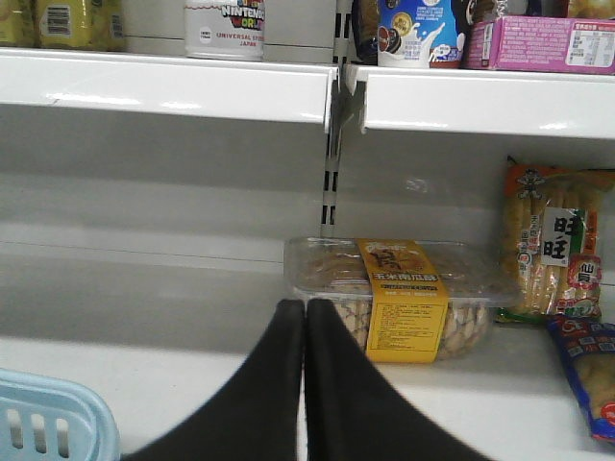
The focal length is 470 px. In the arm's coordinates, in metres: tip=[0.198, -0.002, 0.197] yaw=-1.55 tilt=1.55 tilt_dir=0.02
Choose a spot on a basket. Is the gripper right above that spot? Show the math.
Basket: pixel (54, 420)
Where the gripper would land: below the image
Gap right in the image ≈ -0.166 m
Gap up in the image ≈ 0.157 m
Image right, in the arm's axes = (cos(yaw), sin(yaw)) = (cos(-1.55), sin(-1.55)) = (0.021, -1.000)
Image up, in the arm's axes = (-sin(yaw), cos(yaw)) = (1.000, 0.021)
Move = gap right × image right + gap up × image up = -0.166 × (0.021, -1.000) + 0.157 × (1.000, 0.021) = (0.154, 0.169) m
New position = tip + move = (0.198, -0.002) + (0.154, 0.169) = (0.352, 0.167) m
Length of the move = √(0.154² + 0.169²) = 0.229 m
Lined up (within 0.02 m)? 0.229 ≥ 0.02, so no
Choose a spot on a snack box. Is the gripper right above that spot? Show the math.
Snack box: pixel (323, 268)
Where the gripper would land: below the image
Gap right in the image ≈ 0.029 m
Gap up in the image ≈ 0.356 m
Image right, in the arm's axes = (cos(yaw), sin(yaw)) = (cos(-1.55), sin(-1.55)) = (0.021, -1.000)
Image up, in the arm's axes = (-sin(yaw), cos(yaw)) = (1.000, 0.021)
Move = gap right × image right + gap up × image up = 0.029 × (0.021, -1.000) + 0.356 × (1.000, 0.021) = (0.357, -0.022) m
New position = tip + move = (0.198, -0.002) + (0.357, -0.022) = (0.555, -0.024) m
Length of the move = √(0.357² + (-0.022)²) = 0.358 m
Lined up (within 0.02 m)? 0.358 ≥ 0.02, so no
